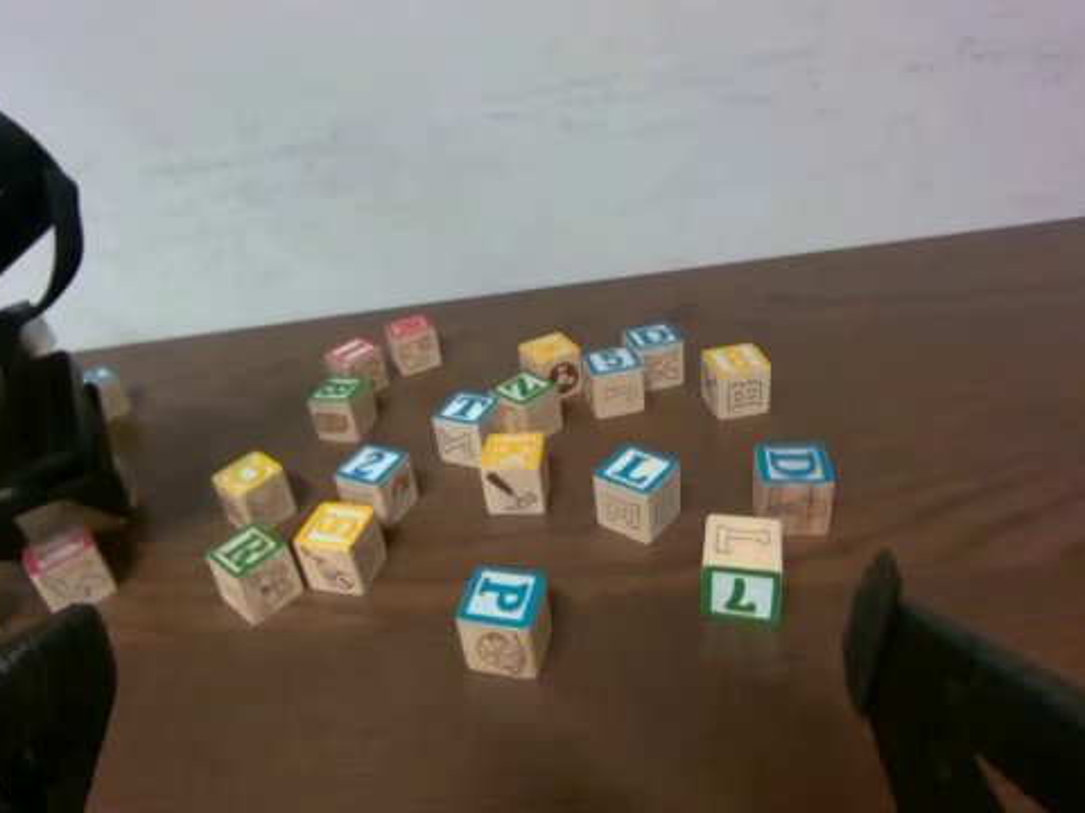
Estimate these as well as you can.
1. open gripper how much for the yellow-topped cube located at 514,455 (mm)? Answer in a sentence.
The yellow-topped cube located at 514,455 is approximately 32 millimetres in width.
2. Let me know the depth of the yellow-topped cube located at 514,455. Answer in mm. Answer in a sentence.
From the lens, the yellow-topped cube located at 514,455 is about 367 millimetres away.
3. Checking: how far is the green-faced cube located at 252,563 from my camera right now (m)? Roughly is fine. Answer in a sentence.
The green-faced cube located at 252,563 has a depth from the camera of 0.33 metres.
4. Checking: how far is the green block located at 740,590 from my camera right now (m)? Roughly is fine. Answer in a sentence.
The green block located at 740,590 lies at roughly 0.29 metres from the camera.
